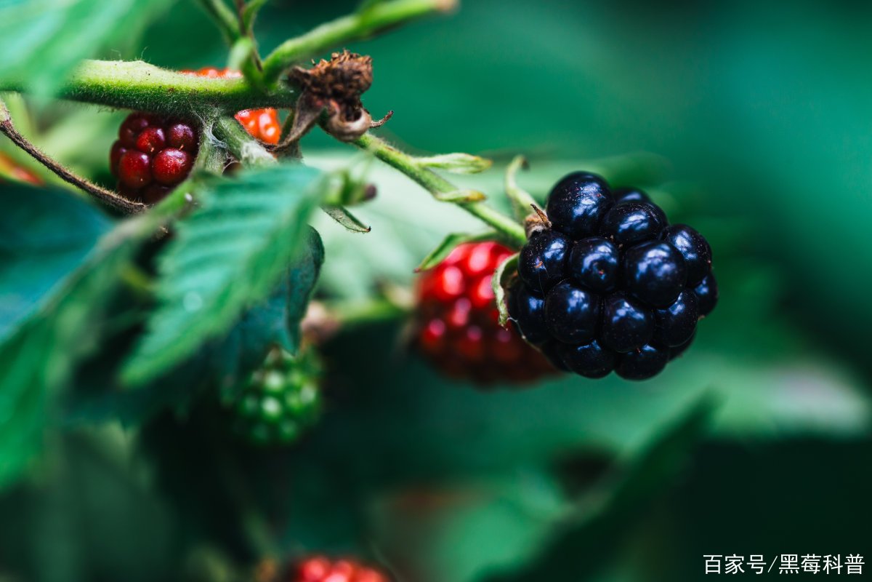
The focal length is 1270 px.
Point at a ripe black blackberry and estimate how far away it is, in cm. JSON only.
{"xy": [610, 282], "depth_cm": 12.2}
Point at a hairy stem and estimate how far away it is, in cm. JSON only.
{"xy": [442, 188], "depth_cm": 12.2}
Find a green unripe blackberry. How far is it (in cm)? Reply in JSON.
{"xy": [277, 399], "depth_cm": 16.2}
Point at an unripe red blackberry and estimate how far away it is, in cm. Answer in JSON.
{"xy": [471, 320], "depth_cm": 15.9}
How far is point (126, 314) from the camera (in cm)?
15.4
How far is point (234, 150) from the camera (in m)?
0.118
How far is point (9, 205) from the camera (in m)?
0.120
